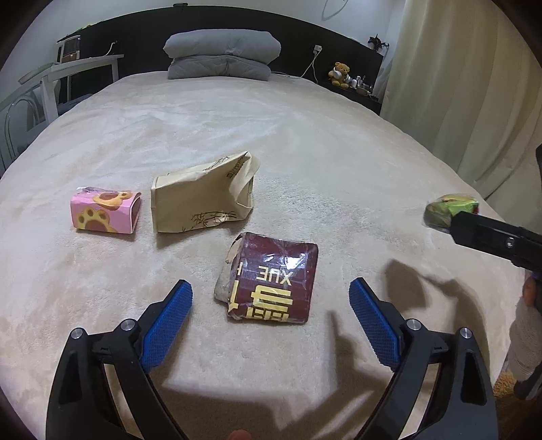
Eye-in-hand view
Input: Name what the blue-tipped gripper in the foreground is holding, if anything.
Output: Nothing
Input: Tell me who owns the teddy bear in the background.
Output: I can't tell from the photo who owns the teddy bear.
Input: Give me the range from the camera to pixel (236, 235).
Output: 165 mm
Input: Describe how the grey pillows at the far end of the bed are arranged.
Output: Stacked one on another
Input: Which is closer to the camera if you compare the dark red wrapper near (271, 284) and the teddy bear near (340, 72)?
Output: the dark red wrapper
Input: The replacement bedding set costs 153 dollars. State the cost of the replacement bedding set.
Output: 153 dollars
